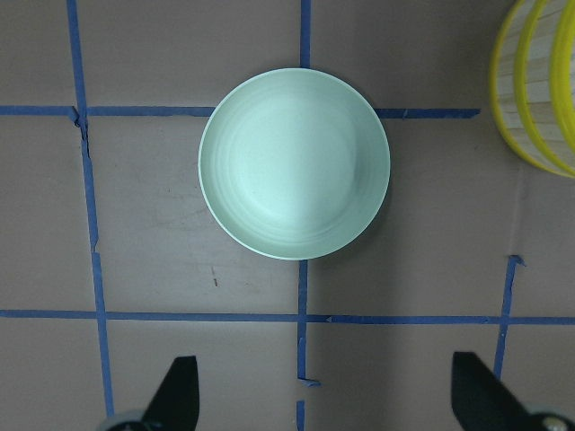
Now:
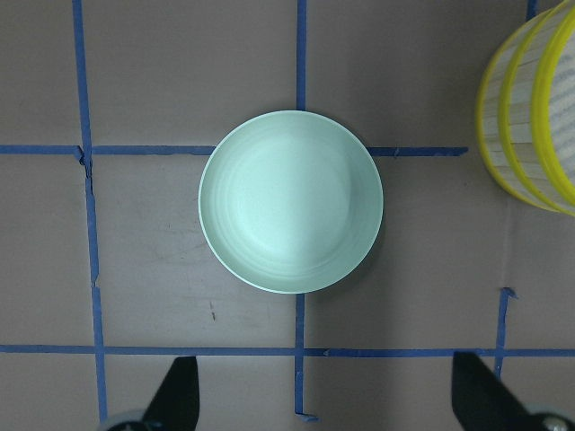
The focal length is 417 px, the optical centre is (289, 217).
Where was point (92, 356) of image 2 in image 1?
[94, 321]
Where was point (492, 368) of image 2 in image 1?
[496, 335]
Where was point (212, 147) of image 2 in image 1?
[212, 108]
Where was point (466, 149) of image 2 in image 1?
[478, 111]
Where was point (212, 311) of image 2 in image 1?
[214, 277]
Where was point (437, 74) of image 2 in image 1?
[450, 29]
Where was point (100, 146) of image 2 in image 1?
[95, 107]
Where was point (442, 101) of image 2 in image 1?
[454, 59]
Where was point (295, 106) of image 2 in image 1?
[298, 63]
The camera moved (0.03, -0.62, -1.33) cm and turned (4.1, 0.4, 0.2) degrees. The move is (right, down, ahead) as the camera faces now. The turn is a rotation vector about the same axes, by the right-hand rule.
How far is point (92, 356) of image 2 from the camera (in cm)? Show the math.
In image 1: (94, 321)
Lens distortion: small
With the camera's turn undone = (94, 321) rotated by (-4.1, -0.4, -0.2) degrees = (87, 354)
Disparity in x = 87 - 92 = -5 px, too small to triangulate
Estimated depth: about 50.8 cm
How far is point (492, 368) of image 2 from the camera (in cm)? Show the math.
In image 1: (496, 335)
Lens distortion: small
With the camera's turn undone = (496, 335) rotated by (-4.1, -0.4, -0.2) degrees = (498, 367)
Disparity in x = 498 - 492 = 6 px, too small to triangulate
Estimated depth: about 50.7 cm
